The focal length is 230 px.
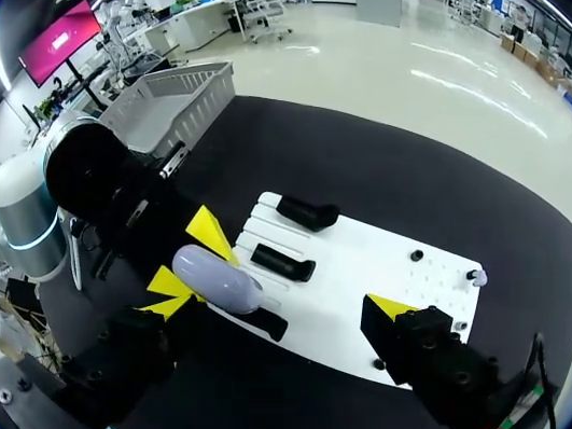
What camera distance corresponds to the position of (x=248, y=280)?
0.362ft

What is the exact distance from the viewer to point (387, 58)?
1744 mm

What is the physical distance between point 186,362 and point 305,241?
0.204m

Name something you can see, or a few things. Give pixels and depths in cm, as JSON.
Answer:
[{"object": "case", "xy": [213, 278], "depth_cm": 10.3}, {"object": "white board", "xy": [387, 259], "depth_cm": 22.5}]

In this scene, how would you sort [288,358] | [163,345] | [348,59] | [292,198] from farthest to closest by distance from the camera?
[348,59]
[292,198]
[288,358]
[163,345]

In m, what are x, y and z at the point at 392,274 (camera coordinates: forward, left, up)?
(0.216, -0.112, -0.063)

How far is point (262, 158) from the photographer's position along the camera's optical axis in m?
0.321

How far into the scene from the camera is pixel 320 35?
2.191 metres

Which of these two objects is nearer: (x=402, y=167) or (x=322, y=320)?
(x=322, y=320)

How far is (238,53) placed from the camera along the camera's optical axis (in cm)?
222.4

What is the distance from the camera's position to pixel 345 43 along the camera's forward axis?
6.516ft

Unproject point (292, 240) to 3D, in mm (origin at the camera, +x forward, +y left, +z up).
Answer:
(252, -7, -29)

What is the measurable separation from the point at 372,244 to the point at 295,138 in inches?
7.52

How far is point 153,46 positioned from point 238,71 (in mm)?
2415

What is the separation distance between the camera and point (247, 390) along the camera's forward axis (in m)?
0.188

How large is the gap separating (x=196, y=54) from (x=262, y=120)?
11.035 feet

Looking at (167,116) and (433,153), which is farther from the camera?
(167,116)

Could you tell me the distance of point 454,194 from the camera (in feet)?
0.811
